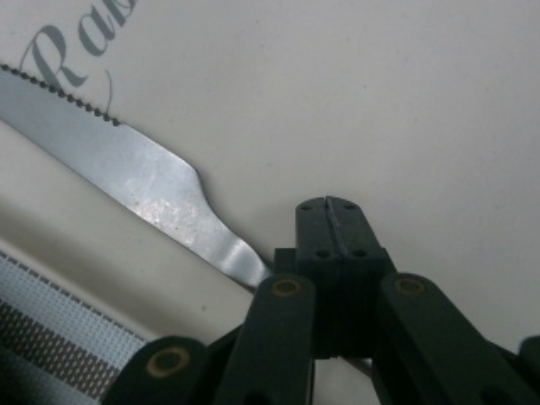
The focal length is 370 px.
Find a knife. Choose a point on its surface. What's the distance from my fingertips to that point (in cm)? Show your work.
Where the fingertips would meet: pixel (326, 227), depth ≈ 11.4 cm
Knife: pixel (112, 156), depth ≈ 11.2 cm
Ahead = object depth - fingertip depth = 11.2 - 11.4 = -0.2 cm
Right of the fingertips ≈ -6.6 cm
Down from the fingertips ≈ -2.2 cm
Total distance = √(ahead² + right² + down²) = √((-0.2)² + (-6.6)² + (-2.2)²) = 7.0 cm
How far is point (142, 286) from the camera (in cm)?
11.0
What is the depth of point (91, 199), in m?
0.11
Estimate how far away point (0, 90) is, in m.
0.11
